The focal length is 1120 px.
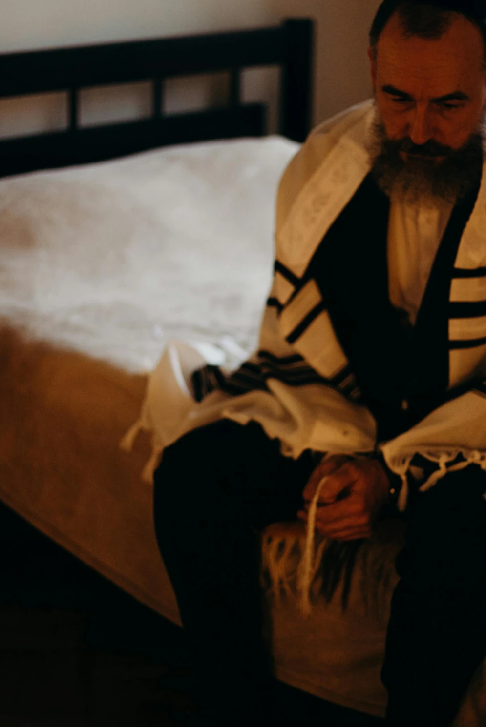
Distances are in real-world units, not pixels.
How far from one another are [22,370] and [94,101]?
106 centimetres

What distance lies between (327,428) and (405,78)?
46 centimetres

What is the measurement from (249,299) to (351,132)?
653 mm

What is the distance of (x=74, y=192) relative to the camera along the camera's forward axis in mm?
2385

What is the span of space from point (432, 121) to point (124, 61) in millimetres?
1422

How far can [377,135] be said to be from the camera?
4.98ft

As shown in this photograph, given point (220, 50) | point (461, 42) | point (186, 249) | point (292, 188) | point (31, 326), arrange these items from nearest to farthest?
point (461, 42) < point (292, 188) < point (31, 326) < point (186, 249) < point (220, 50)

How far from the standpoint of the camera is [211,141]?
294cm

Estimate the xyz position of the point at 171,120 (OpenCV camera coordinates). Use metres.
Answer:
(-0.18, -0.62, 2.87)

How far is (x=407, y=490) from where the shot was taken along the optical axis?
140cm

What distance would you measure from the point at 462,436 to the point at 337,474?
0.16 m

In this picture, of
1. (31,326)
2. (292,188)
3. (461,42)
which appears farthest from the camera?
(31,326)

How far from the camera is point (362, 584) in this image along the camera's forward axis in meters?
1.40

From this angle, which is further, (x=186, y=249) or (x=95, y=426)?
(x=186, y=249)

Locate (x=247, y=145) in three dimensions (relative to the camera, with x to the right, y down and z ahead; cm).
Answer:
(1, -54, 276)

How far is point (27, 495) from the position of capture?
188 cm

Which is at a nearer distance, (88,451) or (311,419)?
(311,419)

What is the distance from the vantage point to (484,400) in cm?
138

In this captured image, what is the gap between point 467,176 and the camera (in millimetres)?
1442

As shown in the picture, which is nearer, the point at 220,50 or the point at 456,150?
the point at 456,150

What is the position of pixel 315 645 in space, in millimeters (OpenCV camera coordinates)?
(94, 365, 1441)

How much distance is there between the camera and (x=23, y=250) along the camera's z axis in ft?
7.45

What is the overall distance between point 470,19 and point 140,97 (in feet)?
5.19
